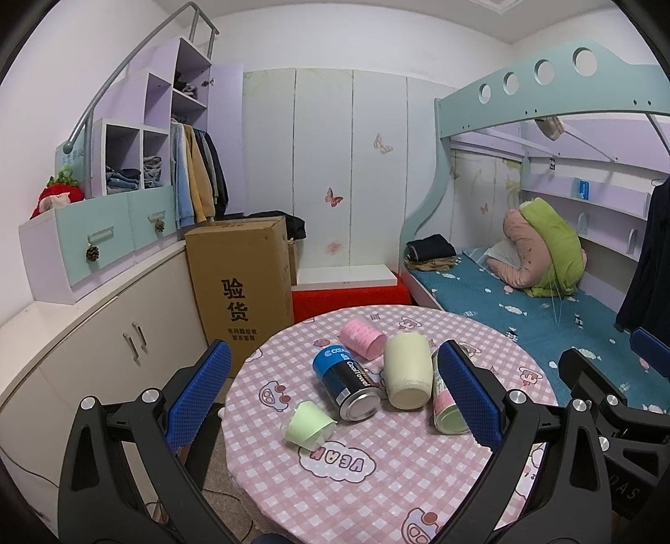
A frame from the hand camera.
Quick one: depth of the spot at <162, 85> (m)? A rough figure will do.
Estimated at 0.82 metres.

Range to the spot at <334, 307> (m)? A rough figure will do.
Somewhere near 1.56 metres.

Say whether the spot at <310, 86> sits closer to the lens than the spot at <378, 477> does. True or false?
False

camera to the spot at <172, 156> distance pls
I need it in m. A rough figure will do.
Roughly 1.01 metres from the viewpoint.

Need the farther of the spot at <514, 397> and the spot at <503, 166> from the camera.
The spot at <503, 166> is deeper.

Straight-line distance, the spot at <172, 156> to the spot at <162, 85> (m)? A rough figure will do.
Around 0.42 metres.

